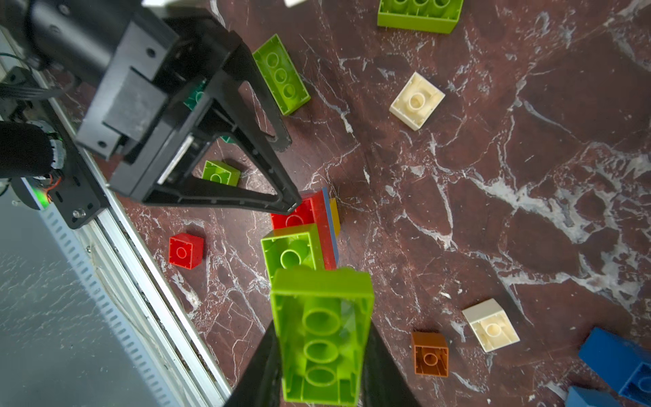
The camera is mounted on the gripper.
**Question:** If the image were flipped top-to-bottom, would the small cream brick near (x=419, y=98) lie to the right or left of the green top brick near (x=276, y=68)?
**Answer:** Right.

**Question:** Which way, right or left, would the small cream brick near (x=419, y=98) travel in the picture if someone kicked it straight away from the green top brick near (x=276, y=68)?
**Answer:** Right.

